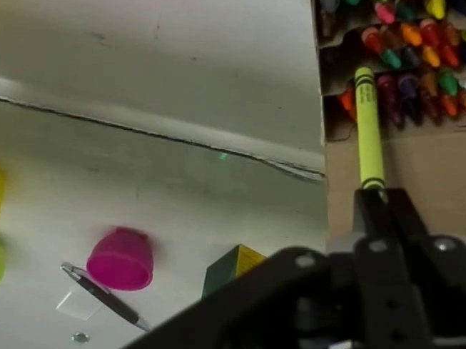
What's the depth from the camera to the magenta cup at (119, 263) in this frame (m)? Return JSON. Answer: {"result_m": 0.461}
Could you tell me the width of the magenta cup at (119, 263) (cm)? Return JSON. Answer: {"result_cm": 5.4}
